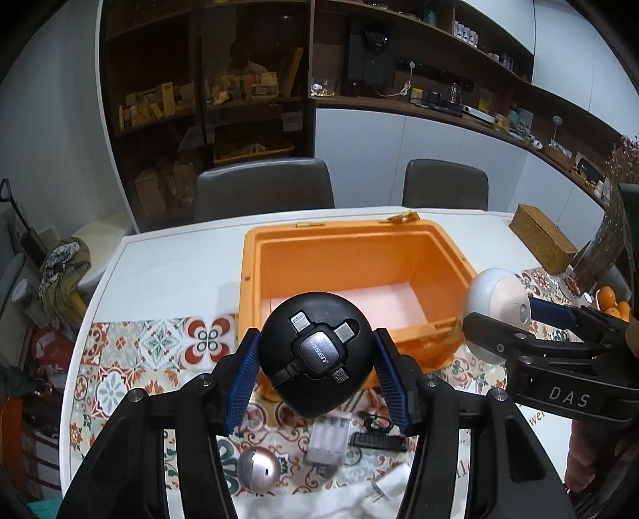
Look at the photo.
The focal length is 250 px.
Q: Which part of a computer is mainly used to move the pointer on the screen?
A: The mouse
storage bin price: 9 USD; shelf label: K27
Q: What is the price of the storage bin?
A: The storage bin costs 9 USD.
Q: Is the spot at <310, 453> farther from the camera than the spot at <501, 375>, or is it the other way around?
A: spot at <501, 375>
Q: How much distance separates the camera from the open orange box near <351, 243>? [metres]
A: 0.354
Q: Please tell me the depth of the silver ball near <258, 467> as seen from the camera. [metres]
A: 0.211
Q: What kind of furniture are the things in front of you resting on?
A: A white table
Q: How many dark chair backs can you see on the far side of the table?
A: There are two dark chair backs.
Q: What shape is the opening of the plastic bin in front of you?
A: Its opening is roughly rectangular.
